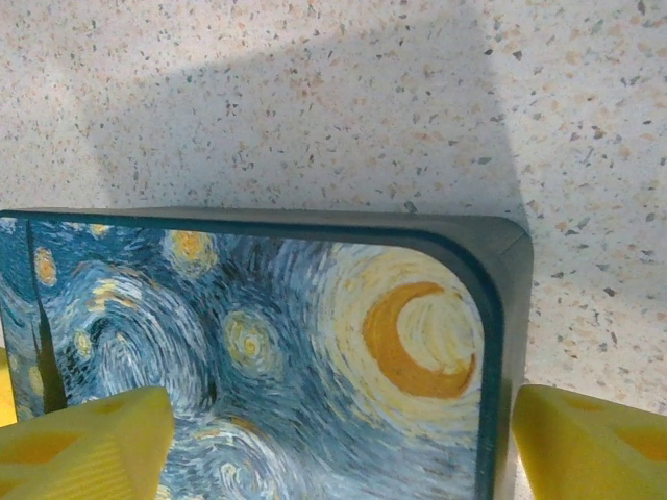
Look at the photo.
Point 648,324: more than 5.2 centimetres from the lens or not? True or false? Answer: True
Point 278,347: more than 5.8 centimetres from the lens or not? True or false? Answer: True
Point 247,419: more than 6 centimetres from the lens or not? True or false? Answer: True
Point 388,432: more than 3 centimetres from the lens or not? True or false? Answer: True
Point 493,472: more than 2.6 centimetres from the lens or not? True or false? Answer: True
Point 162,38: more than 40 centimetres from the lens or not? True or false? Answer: False
